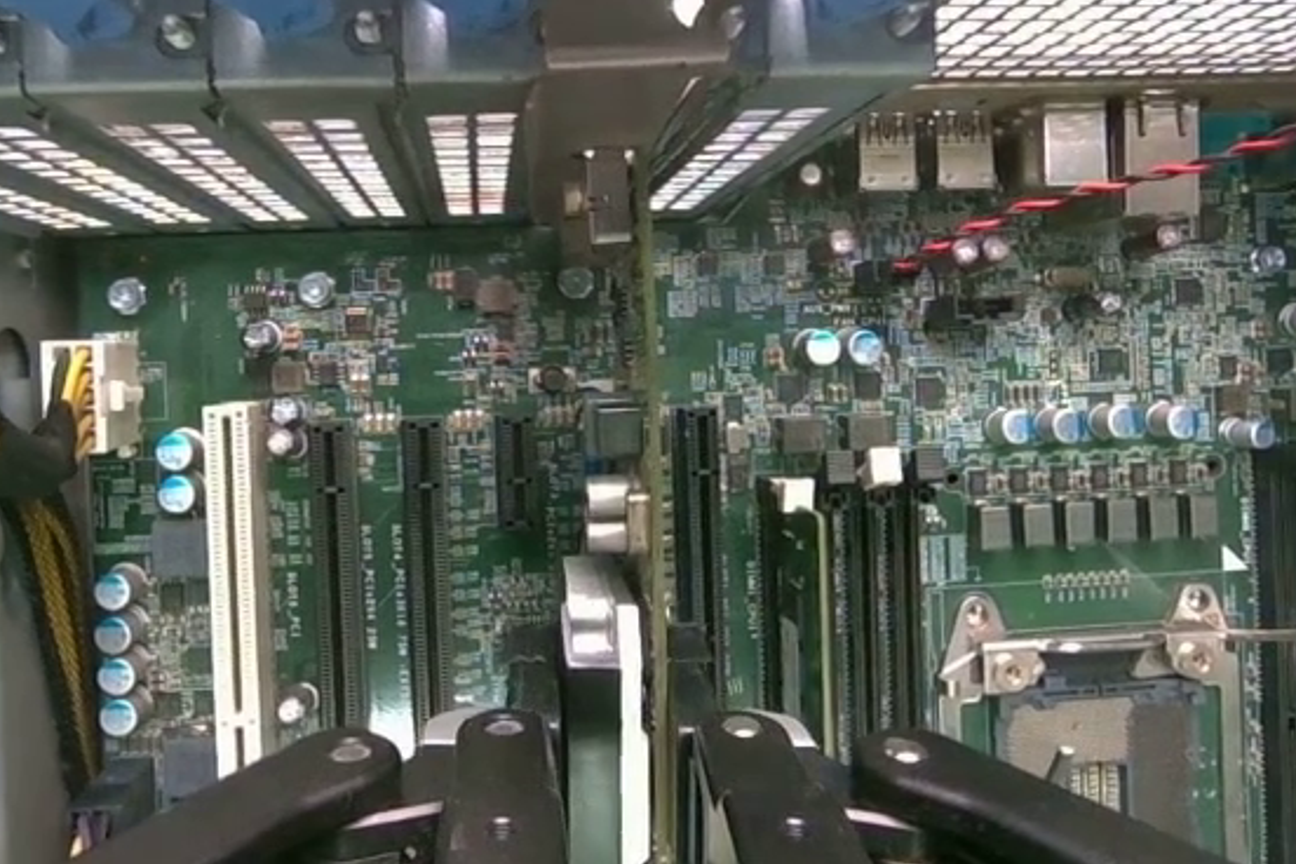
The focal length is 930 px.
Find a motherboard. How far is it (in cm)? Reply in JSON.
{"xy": [961, 484], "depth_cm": 21.8}
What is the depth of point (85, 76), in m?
0.100
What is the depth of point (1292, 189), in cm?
22.5
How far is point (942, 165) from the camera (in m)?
0.204
